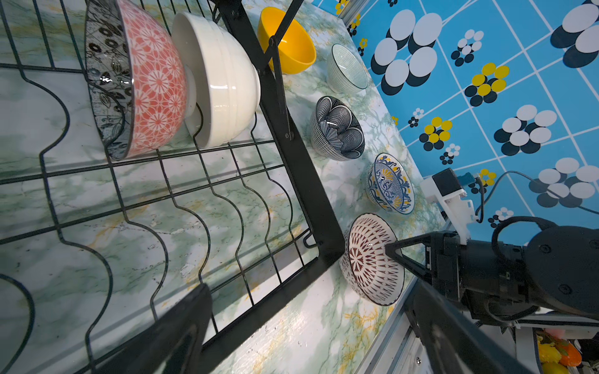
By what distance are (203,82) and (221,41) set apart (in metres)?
0.037

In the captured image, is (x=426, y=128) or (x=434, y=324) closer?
(x=434, y=324)

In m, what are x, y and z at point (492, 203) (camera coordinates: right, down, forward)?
(0.496, 0.070, 0.571)

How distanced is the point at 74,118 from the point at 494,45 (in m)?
0.779

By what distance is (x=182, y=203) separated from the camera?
0.717ft

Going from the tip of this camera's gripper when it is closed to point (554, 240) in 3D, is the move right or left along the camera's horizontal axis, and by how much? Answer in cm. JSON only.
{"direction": "right", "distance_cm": 20.5}

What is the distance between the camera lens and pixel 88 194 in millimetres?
178

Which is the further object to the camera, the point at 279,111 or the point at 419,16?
the point at 419,16

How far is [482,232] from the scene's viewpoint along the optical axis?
0.600 meters

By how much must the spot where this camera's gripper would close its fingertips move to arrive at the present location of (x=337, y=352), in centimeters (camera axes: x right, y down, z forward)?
(3.6, 16.2, 17.4)

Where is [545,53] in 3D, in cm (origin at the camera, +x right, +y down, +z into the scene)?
(51.7, -25.3, 45.8)

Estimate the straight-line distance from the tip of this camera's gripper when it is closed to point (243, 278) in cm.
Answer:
15.0

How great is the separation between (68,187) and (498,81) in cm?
78.3

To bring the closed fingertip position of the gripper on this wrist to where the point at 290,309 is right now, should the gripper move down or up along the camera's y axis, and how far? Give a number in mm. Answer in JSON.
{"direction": "down", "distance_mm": 100}

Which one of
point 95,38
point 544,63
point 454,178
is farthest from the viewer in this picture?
point 544,63

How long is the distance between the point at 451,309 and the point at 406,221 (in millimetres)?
466

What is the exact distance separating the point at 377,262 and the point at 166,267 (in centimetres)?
28.6

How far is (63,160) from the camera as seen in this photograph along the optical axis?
0.176 metres

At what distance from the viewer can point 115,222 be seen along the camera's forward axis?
182 millimetres

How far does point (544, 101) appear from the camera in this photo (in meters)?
0.471

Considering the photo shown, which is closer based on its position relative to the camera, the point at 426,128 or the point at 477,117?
the point at 477,117

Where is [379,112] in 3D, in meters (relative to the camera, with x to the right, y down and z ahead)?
(0.206, -0.176, 0.619)

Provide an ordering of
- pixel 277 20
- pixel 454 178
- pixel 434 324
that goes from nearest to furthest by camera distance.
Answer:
pixel 434 324 < pixel 454 178 < pixel 277 20

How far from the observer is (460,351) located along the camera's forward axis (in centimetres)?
6.2

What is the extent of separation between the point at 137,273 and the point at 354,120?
370mm

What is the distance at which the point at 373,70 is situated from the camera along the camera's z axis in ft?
2.389

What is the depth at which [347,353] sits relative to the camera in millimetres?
277
